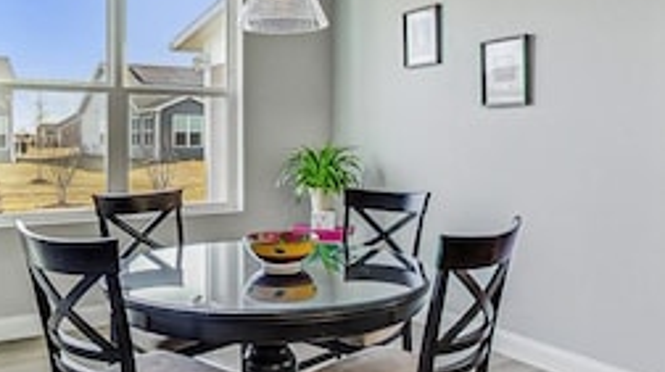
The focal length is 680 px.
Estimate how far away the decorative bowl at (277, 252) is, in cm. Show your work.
Opposite edges: (247, 248), (316, 245)
True size ≈ 23.3 cm
Apparent size = √((316 − 247)² + (248 − 245)²) = 69 px
Depth = focal length × true size ÷ apparent size = 680 × 23.3 ÷ 69 = 229.6 cm
